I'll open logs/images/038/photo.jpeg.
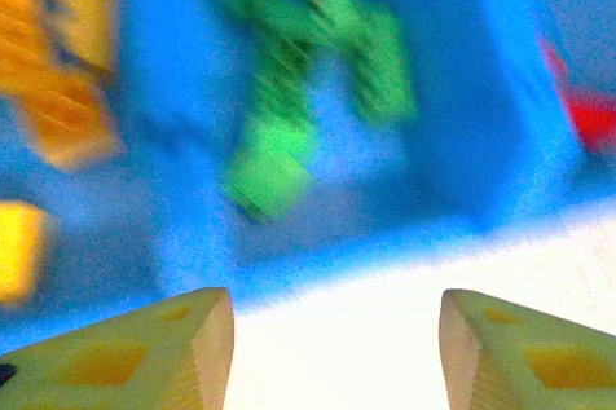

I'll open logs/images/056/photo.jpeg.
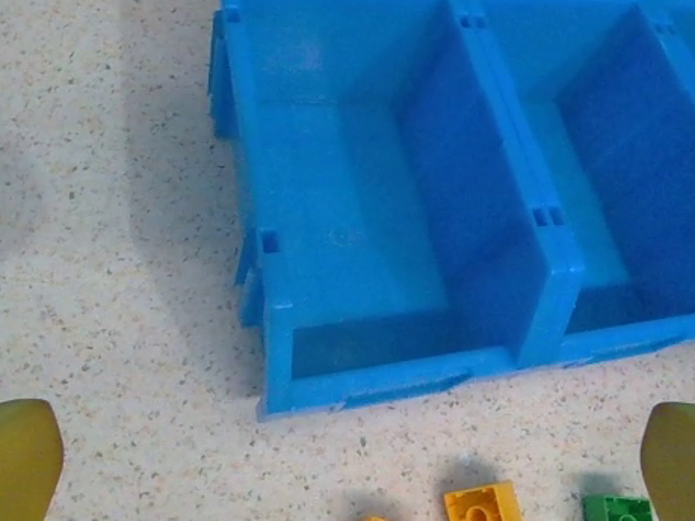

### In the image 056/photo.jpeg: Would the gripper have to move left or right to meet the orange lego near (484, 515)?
right

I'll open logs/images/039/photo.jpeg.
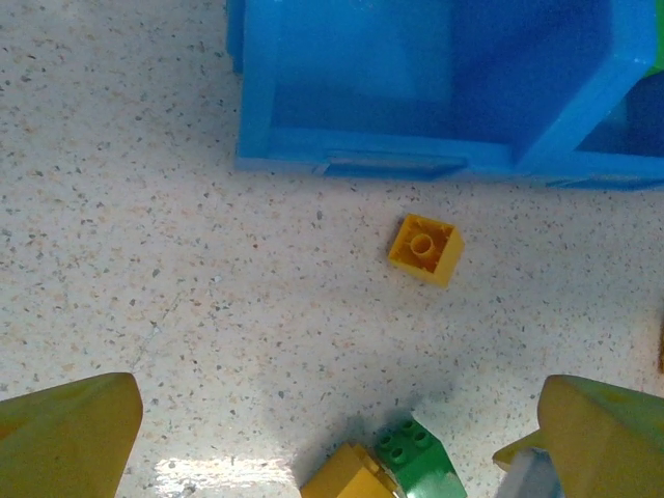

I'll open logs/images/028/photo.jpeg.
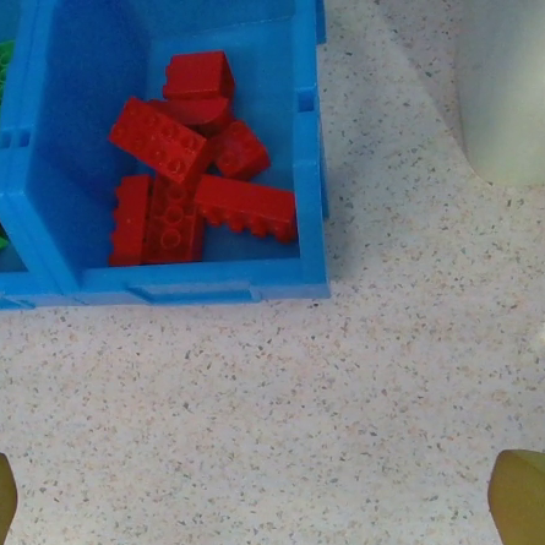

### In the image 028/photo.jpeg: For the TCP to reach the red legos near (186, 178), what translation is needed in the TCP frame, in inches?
left by 1.5 inches, up by 0.3 inches, forward by 9.1 inches

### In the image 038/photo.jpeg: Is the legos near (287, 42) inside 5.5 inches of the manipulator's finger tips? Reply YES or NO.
NO

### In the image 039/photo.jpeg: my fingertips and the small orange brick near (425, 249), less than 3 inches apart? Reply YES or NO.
NO

